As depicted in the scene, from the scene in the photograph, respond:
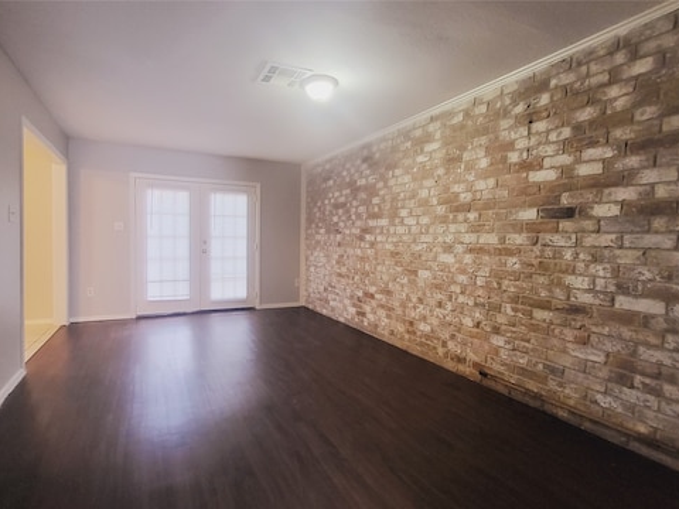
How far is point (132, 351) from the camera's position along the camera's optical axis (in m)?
3.35

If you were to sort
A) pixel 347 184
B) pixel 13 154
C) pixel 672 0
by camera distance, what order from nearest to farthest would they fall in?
pixel 672 0, pixel 13 154, pixel 347 184

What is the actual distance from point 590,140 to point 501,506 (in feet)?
6.74

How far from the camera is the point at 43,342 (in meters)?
3.49

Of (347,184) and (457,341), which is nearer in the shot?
(457,341)

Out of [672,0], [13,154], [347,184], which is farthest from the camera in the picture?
[347,184]

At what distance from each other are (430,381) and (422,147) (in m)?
2.15

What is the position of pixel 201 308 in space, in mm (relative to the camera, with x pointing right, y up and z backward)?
(-2116, -831, -5240)

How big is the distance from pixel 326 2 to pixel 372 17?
295 mm

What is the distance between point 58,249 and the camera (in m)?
4.21

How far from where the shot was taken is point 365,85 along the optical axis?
2.87 meters

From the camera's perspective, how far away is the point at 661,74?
1.98 meters

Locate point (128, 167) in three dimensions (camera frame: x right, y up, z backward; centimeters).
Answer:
(-291, 119, -464)

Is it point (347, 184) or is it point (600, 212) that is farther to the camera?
point (347, 184)

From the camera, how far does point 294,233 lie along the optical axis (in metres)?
5.92

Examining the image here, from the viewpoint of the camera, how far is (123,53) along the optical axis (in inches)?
89.2

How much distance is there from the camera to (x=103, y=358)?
123 inches

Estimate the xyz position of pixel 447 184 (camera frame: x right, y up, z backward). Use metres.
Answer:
(0.94, 0.62, -3.21)

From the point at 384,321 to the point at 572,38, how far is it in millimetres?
2877

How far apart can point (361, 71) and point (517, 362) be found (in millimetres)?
2394

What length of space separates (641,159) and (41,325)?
5923 mm

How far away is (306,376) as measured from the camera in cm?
288

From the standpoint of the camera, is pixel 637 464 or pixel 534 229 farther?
pixel 534 229
